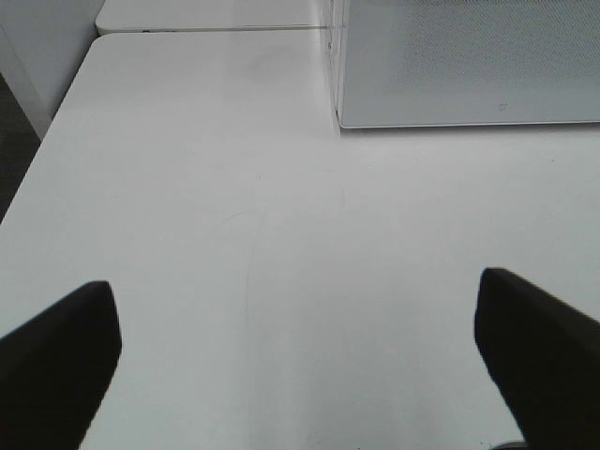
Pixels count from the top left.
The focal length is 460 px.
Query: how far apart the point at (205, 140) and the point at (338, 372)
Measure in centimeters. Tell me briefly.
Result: Around 30.7 cm.
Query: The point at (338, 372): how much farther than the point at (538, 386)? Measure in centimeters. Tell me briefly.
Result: 26.3 cm.
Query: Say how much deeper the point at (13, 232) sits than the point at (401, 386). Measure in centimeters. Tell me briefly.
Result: 10.5 cm more distance.
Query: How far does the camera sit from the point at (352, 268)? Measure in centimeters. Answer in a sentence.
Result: I'd estimate 42.1 cm.
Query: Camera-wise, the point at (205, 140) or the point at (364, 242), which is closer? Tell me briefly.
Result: The point at (364, 242).
